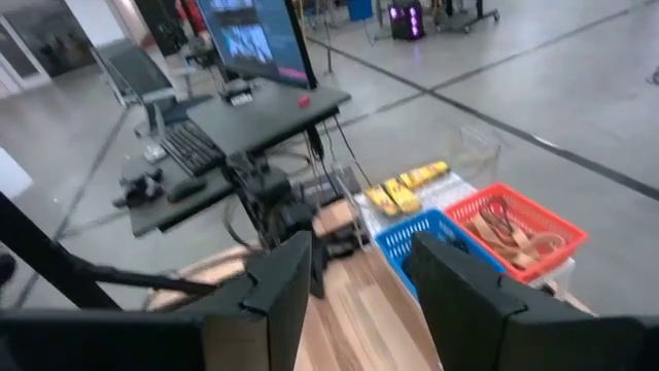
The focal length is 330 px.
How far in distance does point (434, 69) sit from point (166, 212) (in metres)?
3.672

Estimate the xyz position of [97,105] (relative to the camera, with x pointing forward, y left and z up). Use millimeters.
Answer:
(5198, 3664, 1294)

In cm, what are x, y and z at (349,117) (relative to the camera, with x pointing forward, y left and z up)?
(338.5, -18.9, 70.9)

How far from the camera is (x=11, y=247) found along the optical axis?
49.3cm

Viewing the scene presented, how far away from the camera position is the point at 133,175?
1073 mm

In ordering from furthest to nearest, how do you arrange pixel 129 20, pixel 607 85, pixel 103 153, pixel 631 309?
1. pixel 129 20
2. pixel 103 153
3. pixel 607 85
4. pixel 631 309

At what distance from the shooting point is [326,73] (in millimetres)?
4669

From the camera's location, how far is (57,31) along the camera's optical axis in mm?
4856

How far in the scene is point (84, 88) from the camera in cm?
544.0

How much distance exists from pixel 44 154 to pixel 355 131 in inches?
174.37

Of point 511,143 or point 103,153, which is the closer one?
point 511,143

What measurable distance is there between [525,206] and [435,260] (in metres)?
0.495

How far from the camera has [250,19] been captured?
0.973m

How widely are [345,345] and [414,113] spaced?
2.825 m

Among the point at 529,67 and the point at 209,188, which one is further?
the point at 529,67

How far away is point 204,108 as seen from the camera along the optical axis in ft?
4.623

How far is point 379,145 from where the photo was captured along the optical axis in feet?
9.255

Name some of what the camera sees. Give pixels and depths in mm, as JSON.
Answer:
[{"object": "clips", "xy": [409, 186], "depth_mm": 669}]
